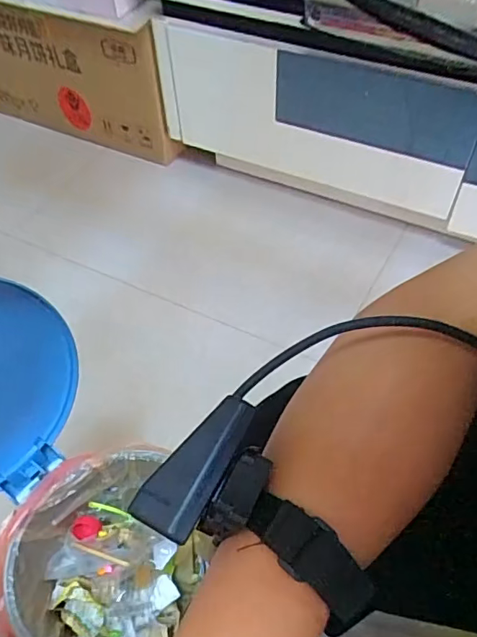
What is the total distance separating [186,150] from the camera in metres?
1.29

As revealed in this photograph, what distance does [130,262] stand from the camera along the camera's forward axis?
110.4cm

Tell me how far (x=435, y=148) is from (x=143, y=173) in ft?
2.27

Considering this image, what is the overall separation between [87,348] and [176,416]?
20.7 cm

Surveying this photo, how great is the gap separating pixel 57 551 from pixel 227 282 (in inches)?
26.78

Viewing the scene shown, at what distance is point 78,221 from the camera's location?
1.18 metres

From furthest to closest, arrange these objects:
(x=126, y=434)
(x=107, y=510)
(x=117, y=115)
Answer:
(x=117, y=115) → (x=126, y=434) → (x=107, y=510)

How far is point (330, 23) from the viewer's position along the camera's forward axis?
2.990ft

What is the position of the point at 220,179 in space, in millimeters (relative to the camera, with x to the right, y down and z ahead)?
(-44, -299, 1262)

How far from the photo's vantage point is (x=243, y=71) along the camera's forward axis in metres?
1.07

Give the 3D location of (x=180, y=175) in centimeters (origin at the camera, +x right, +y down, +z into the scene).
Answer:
(-14.0, -31.5, 129.1)

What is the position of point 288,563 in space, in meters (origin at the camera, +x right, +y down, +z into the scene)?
(0.021, 0.105, 0.195)

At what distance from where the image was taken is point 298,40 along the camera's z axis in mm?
973

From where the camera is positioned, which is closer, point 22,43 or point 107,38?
point 107,38

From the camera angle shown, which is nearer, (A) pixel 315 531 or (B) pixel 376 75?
(A) pixel 315 531

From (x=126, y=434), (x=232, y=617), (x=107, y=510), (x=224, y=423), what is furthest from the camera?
(x=126, y=434)

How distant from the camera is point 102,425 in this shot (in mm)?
876

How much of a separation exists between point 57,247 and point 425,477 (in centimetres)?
106.3

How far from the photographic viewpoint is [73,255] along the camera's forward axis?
3.724ft

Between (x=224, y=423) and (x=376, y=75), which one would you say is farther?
(x=376, y=75)

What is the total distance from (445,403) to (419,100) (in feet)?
2.66

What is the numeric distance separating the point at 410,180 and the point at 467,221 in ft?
0.47

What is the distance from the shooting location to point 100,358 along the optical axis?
925mm
